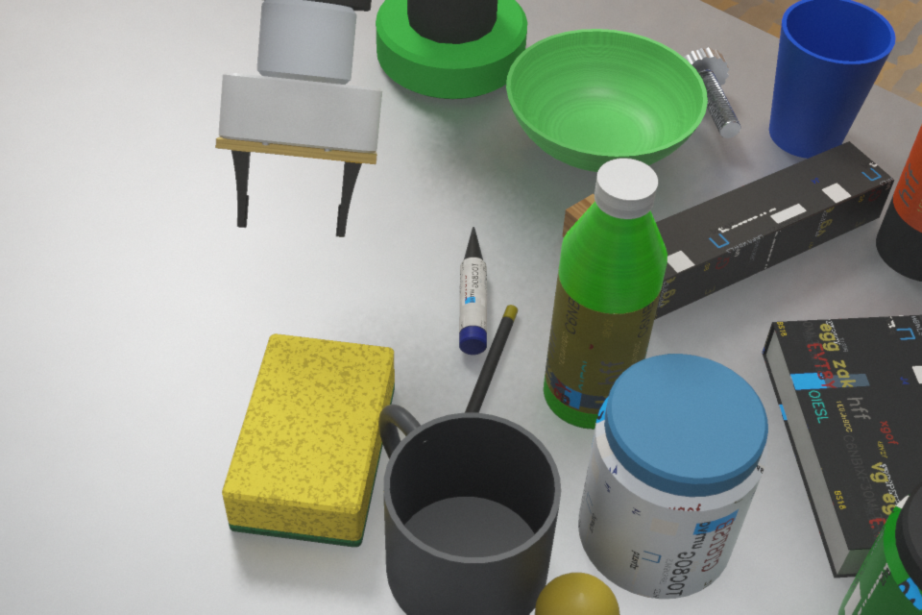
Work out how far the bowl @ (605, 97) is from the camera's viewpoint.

~35.7 in

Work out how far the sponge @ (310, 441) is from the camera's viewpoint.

~25.9 in

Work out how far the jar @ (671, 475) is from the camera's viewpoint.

~22.1 in

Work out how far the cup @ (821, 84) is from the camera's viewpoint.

~32.3 in

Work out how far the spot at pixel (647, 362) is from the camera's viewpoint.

~23.8 in

